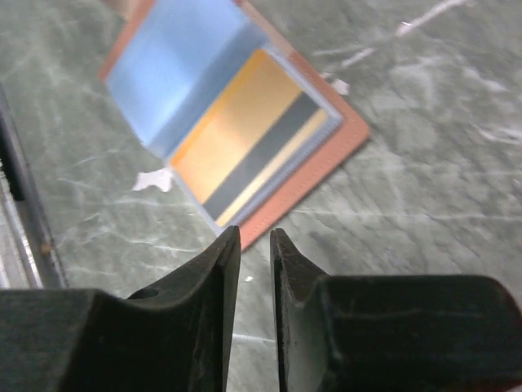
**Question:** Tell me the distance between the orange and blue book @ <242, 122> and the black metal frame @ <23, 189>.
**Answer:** 0.231 meters

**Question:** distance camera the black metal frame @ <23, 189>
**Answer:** 0.279 meters

